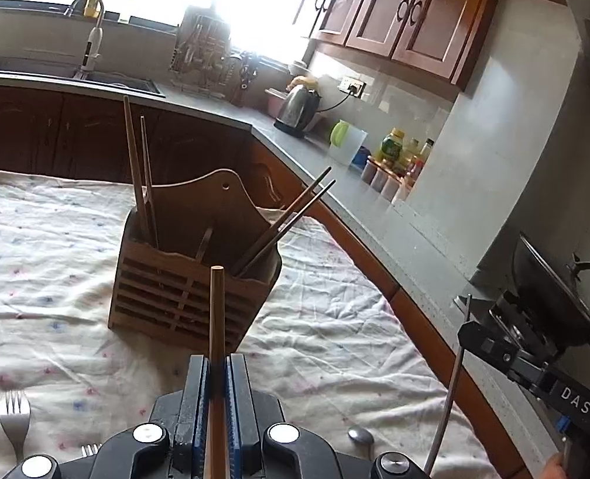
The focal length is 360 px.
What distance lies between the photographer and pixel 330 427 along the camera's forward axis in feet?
1.22

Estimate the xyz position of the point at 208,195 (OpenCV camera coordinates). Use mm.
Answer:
(-85, -45, 354)

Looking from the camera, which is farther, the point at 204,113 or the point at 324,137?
the point at 324,137

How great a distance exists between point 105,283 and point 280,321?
0.24 metres

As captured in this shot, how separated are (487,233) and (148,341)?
896 mm

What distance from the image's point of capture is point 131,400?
0.28 metres

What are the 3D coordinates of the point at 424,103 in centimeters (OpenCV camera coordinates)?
(56.8, -57.2, 139.1)

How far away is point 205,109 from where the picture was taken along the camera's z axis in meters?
1.31

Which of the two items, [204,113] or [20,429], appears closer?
[20,429]

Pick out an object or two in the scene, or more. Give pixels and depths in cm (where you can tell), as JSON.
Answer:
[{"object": "spoon", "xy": [445, 403]}, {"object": "brown wooden chopstick", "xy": [216, 317], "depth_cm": 13.0}, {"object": "sink", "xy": [65, 68], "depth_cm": 124.1}, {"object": "slatted wooden utensil holder", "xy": [194, 292], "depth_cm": 33.0}]

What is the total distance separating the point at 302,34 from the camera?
165.8 cm

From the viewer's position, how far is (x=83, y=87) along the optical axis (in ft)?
3.28

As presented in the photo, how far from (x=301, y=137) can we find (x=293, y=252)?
99.5 centimetres

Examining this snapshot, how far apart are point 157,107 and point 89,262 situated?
0.95 metres

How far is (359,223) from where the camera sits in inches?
34.04

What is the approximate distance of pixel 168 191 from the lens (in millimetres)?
345

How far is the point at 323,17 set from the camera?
1.52 meters

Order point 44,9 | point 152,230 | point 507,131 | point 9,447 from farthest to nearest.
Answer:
1. point 44,9
2. point 507,131
3. point 152,230
4. point 9,447
